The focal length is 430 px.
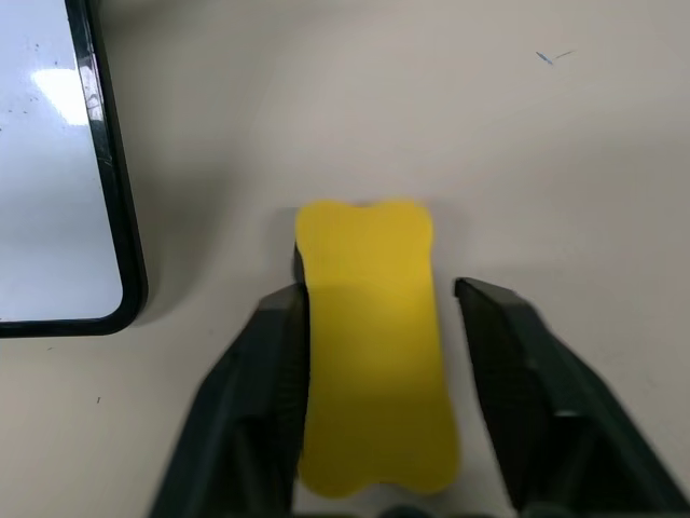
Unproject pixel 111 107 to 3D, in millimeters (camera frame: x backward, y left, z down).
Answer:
(-91, 49, -32)

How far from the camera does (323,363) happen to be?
0.299 ft

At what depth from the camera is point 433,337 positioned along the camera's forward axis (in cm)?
9.6

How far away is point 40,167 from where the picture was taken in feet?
0.298

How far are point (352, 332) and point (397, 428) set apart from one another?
0.86 inches

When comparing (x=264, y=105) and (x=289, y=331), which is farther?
(x=264, y=105)

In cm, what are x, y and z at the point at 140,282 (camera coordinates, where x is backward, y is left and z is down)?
(-9.9, 4.6, 0.6)

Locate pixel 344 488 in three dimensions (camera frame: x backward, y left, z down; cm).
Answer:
(-8.4, -0.1, 4.6)

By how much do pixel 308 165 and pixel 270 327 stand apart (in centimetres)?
5.4

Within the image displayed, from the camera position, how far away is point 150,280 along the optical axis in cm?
10.6

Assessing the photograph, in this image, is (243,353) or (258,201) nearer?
(243,353)

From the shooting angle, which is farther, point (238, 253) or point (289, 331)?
point (238, 253)

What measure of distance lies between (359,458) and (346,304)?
31mm

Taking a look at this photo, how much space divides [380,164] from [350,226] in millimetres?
26

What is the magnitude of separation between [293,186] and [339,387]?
0.053 m

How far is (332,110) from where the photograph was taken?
11.6 cm

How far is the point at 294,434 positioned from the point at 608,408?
51 mm

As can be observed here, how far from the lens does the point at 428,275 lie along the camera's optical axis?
0.099m

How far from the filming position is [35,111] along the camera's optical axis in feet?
0.292

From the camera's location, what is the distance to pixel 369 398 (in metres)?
0.090

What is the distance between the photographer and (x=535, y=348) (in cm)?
7.1
